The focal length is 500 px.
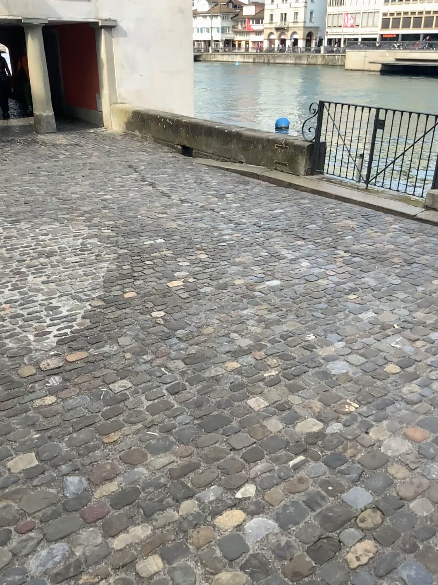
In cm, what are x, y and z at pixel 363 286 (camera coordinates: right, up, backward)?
(110, 5, -384)

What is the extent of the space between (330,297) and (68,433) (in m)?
2.10

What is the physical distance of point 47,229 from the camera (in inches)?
192

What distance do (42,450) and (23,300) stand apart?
1.57 meters

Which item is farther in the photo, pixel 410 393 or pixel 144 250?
pixel 144 250

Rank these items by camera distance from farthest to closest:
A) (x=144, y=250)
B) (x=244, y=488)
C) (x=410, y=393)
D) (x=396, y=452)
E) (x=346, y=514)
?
(x=144, y=250) > (x=410, y=393) > (x=396, y=452) > (x=244, y=488) > (x=346, y=514)

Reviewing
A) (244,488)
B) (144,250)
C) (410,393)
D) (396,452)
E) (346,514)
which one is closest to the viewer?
(346,514)

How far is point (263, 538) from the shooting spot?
1752mm

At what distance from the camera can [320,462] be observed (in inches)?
83.0

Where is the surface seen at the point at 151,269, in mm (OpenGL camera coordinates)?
(-537, 185, -4042)

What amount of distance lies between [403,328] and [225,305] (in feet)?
3.84

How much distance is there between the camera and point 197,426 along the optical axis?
231 cm

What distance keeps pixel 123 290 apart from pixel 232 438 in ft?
5.64

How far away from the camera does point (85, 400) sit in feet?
8.09

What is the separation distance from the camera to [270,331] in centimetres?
315

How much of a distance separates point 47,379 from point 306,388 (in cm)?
134

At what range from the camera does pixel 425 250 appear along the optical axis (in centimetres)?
469

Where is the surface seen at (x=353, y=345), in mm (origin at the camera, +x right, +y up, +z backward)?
(802, -315, -2998)

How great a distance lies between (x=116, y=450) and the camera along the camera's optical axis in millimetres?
2155

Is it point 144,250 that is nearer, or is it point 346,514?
point 346,514

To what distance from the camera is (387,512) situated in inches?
73.4

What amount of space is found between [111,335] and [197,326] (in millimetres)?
530
